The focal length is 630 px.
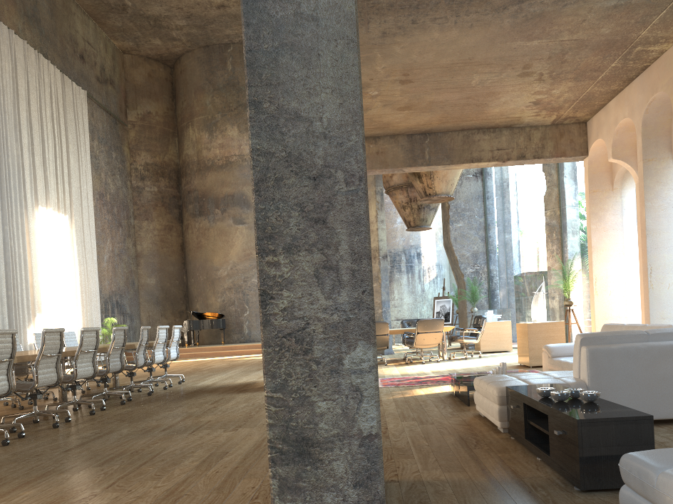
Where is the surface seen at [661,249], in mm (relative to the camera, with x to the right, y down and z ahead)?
(4200, -30, 8101)

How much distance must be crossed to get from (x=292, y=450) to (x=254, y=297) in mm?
21566

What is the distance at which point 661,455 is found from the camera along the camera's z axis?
7.19ft

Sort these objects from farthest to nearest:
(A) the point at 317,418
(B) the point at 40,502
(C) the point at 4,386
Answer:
(C) the point at 4,386
(B) the point at 40,502
(A) the point at 317,418

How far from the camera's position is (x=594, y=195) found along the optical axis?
1015 centimetres

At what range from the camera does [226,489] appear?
11.2 ft

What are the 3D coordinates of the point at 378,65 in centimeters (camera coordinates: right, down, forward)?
(49, -213, 760)

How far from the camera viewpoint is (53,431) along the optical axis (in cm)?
602

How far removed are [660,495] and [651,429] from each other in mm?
1071

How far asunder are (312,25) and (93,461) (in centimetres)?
348

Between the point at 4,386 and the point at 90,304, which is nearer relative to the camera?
the point at 4,386

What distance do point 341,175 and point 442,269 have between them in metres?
22.5

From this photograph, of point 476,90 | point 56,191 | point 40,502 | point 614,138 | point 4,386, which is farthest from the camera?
point 56,191

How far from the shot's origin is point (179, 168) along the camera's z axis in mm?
26189

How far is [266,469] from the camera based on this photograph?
3.86 meters

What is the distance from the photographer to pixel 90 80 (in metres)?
21.7

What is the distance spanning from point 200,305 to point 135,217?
412 cm

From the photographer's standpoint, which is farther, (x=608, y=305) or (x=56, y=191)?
(x=56, y=191)

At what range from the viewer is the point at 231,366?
590 inches

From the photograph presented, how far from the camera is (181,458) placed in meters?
4.35

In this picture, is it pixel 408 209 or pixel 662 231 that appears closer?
pixel 662 231

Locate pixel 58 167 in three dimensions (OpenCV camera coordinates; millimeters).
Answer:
(-7858, -2346, 18361)

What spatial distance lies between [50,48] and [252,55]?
1904 centimetres
